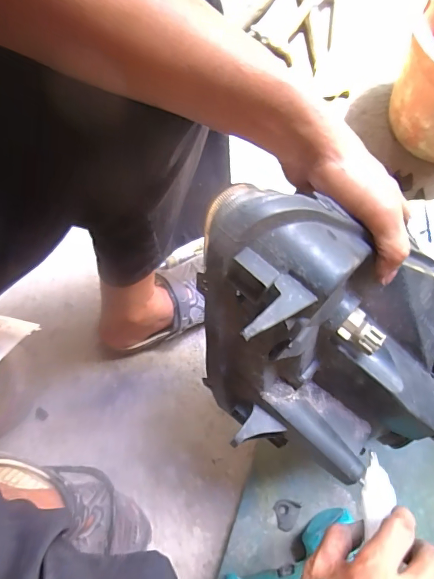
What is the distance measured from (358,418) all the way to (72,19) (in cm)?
36.6

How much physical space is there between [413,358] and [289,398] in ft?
0.391

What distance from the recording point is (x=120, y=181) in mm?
369

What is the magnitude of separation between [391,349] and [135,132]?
10.94 inches

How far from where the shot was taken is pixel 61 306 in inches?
27.06

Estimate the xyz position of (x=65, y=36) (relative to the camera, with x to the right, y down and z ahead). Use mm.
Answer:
(-75, -128, 221)

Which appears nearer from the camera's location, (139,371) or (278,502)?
(278,502)

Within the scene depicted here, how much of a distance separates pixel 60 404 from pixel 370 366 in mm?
499

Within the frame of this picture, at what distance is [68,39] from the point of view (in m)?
0.222

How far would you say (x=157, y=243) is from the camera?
433 mm

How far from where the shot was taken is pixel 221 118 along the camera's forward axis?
0.866 ft

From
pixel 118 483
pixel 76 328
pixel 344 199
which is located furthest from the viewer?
pixel 76 328

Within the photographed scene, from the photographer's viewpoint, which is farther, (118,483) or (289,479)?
(118,483)

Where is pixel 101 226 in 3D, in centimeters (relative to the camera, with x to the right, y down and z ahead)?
(-11.1, -6.0, 41.3)

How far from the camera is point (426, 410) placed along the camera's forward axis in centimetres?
32.8

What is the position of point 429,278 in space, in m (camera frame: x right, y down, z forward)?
(0.186, -0.009, 0.325)

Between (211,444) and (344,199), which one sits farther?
(211,444)

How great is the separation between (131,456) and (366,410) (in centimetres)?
39.1

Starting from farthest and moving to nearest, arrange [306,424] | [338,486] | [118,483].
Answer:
[118,483] > [338,486] > [306,424]

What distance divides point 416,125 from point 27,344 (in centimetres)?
73.7

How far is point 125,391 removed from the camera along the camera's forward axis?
638 mm

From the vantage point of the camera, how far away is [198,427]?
0.607 m

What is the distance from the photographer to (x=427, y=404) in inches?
13.02
